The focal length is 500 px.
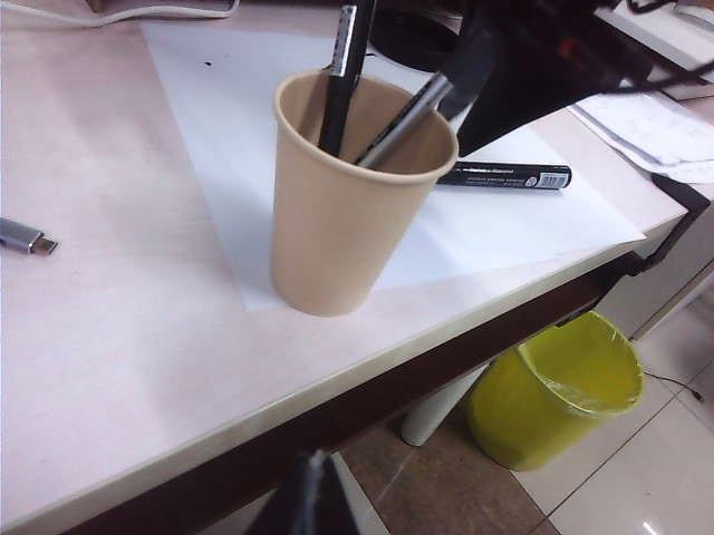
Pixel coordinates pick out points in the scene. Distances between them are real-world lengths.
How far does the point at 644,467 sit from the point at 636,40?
35.00 inches

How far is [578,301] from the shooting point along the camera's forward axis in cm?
37.6

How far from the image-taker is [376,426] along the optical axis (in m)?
0.256

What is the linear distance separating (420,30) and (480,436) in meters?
0.787

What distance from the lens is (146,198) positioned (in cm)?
26.5

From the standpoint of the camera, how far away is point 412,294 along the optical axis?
27.0 cm

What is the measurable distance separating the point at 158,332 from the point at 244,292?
4.3cm

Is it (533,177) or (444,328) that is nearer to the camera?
(444,328)

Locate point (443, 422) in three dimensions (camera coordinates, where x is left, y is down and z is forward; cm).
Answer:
(-15.8, 31.7, 104.0)

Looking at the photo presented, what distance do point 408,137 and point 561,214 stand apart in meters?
0.197

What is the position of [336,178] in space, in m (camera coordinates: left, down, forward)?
(0.011, -0.033, 0.185)

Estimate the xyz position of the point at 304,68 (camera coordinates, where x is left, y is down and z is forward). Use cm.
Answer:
(5.2, -16.7, 42.2)

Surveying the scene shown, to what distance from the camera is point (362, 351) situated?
235 mm

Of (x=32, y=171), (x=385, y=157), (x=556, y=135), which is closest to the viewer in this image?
(x=385, y=157)

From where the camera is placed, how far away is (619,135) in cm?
50.8

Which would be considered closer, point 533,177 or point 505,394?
point 533,177

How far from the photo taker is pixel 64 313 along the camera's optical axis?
0.207m

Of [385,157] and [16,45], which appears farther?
[16,45]

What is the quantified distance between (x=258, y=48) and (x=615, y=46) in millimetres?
304

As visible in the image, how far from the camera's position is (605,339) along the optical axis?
1.016 metres

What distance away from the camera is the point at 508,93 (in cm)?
26.2

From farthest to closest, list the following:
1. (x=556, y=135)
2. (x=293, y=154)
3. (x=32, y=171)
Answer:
(x=556, y=135) > (x=32, y=171) > (x=293, y=154)

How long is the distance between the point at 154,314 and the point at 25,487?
78mm
